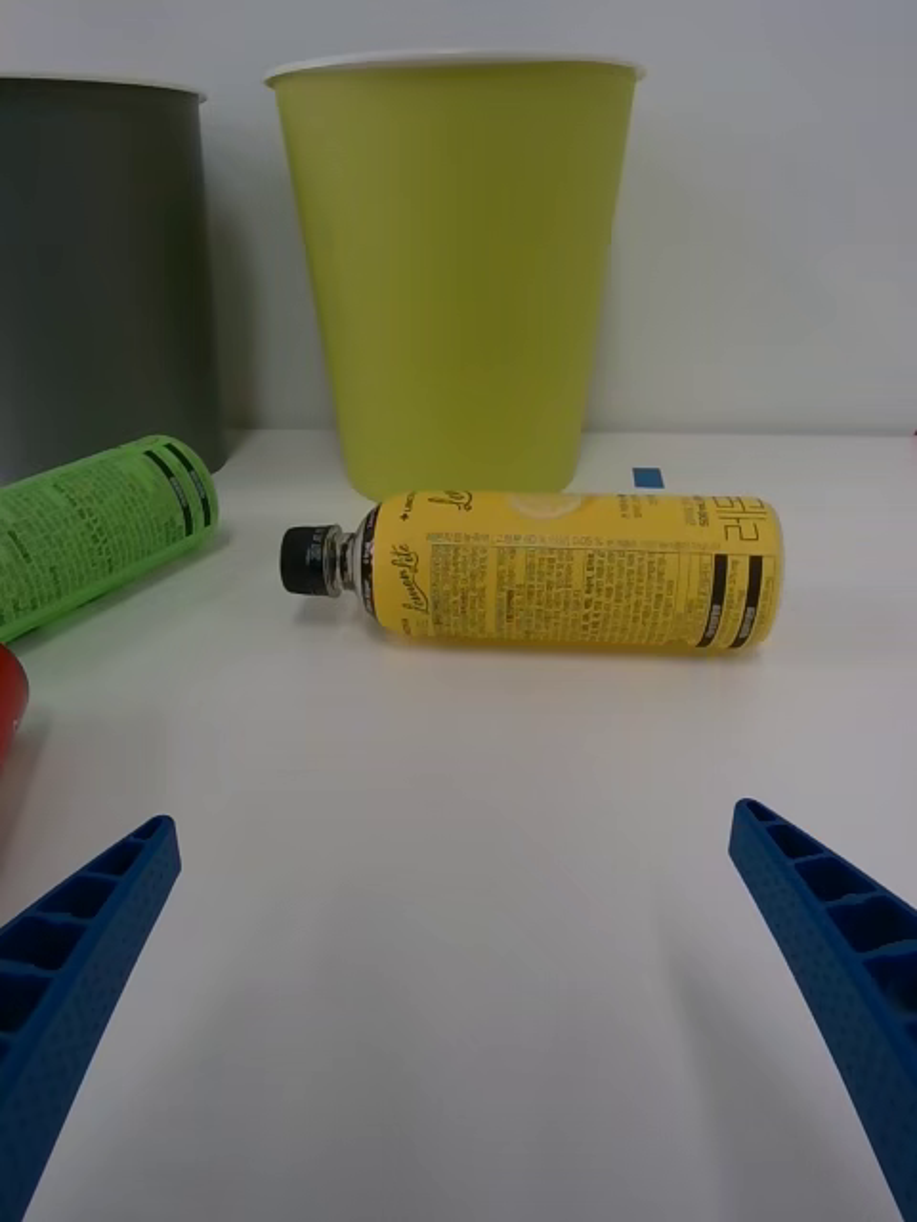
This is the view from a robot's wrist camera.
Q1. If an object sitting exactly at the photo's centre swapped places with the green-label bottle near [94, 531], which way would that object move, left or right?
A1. left

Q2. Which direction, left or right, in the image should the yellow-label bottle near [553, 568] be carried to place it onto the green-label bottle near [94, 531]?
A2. left

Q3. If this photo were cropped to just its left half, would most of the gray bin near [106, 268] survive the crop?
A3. yes

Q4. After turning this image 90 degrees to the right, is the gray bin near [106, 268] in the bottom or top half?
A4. top

